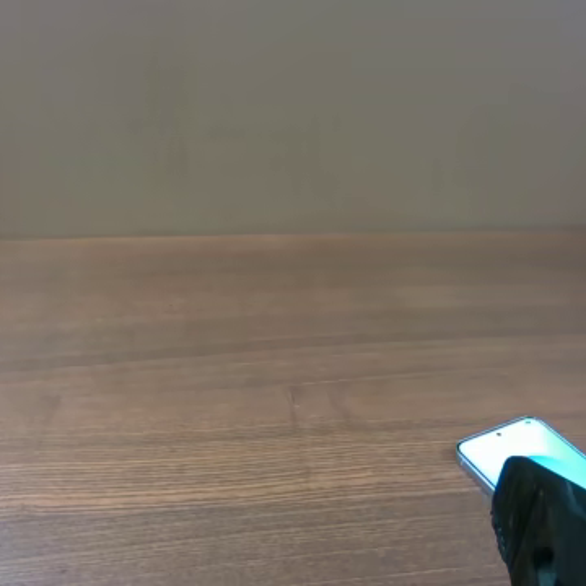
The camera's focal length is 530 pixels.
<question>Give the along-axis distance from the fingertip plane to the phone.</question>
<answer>About 18.8 centimeters</answer>
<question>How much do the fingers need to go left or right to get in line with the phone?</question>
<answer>Right by 17.6 centimeters</answer>
